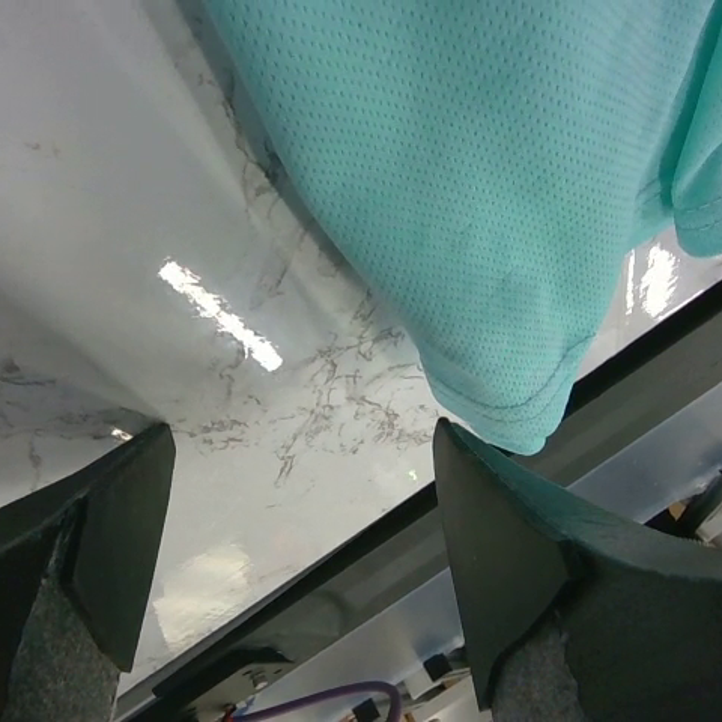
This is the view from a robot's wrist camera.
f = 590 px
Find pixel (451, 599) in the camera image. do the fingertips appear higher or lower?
higher

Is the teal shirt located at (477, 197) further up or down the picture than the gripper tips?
up

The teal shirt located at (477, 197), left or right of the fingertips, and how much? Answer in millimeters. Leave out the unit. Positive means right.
34

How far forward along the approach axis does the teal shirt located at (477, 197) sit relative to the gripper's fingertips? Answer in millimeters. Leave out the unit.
12

